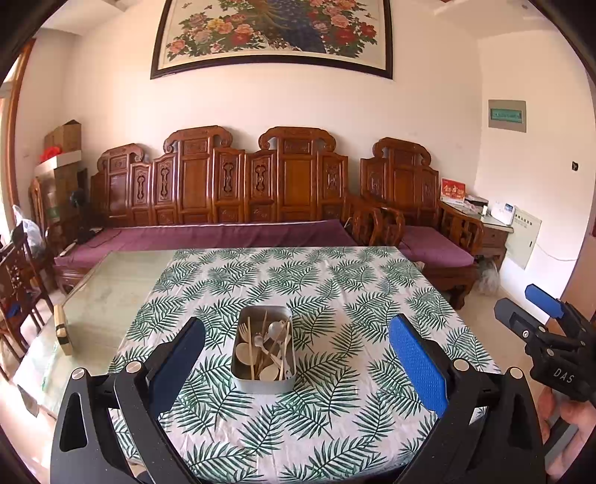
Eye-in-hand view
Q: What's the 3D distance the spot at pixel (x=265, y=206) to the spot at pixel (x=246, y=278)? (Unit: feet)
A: 2.9 ft
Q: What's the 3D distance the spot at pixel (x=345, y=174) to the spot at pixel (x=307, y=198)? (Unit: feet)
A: 1.0 ft
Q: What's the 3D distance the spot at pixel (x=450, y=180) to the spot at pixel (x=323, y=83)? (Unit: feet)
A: 4.2 ft
